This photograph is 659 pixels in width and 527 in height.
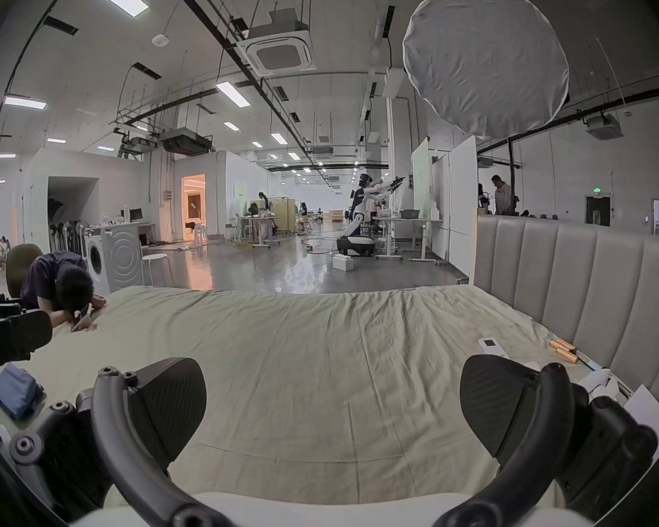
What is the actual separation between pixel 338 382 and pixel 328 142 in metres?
7.96

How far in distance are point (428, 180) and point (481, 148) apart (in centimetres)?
691.3

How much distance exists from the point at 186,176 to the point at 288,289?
21.640 ft

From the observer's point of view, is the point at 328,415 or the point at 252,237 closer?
the point at 328,415

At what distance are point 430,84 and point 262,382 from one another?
1.41 meters

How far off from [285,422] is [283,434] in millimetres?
30

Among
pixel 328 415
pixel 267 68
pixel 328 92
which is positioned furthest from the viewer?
pixel 328 92

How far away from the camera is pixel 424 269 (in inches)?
126.74

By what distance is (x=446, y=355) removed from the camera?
0.52 meters

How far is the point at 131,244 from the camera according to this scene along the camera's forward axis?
2.05m

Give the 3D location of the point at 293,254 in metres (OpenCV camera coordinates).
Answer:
(-0.719, -0.171, 4.576)

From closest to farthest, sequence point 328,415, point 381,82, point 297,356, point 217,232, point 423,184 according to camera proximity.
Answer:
1. point 328,415
2. point 297,356
3. point 423,184
4. point 381,82
5. point 217,232

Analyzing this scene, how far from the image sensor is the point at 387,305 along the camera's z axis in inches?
34.08

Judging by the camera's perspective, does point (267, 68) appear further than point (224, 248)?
No

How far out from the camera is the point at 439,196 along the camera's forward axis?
11.539 ft

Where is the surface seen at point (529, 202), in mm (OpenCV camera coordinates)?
(7210, -2087, 5918)

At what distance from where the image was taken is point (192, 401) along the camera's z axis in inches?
2.79

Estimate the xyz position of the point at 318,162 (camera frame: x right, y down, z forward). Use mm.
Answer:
(-362, -3321, 7057)

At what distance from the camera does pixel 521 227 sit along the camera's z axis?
0.63 meters

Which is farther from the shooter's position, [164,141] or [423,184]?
[164,141]

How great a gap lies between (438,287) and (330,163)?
694.0cm

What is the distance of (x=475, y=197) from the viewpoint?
2.22 metres

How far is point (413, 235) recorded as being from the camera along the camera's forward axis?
4760mm
